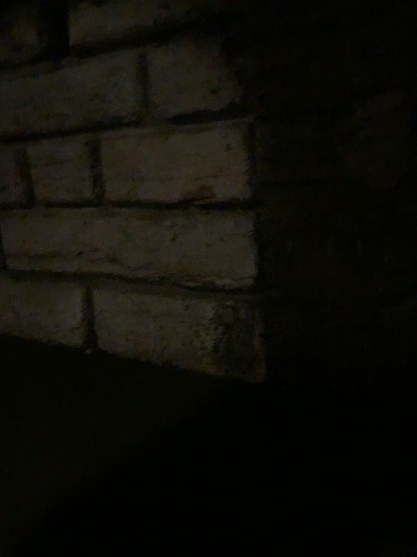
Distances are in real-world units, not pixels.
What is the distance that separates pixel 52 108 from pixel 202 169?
1.12m

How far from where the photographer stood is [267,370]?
8.50 feet

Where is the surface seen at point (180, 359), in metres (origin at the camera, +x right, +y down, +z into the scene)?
(-0.16, 0.52, 2.79)

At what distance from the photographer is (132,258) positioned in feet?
9.30

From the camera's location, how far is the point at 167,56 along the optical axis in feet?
7.82

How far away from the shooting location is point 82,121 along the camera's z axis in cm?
278

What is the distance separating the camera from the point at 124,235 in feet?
9.26

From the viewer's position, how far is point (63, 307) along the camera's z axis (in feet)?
10.6

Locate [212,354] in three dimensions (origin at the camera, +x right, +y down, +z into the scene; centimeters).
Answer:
(3, 48, 268)

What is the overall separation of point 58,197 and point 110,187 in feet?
1.47

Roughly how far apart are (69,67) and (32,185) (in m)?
0.81

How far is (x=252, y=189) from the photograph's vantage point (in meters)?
2.32

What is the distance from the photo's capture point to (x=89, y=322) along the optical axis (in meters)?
3.13

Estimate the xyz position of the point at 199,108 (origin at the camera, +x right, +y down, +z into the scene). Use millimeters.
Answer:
(-40, -841, 2381)

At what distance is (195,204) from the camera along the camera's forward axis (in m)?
2.52
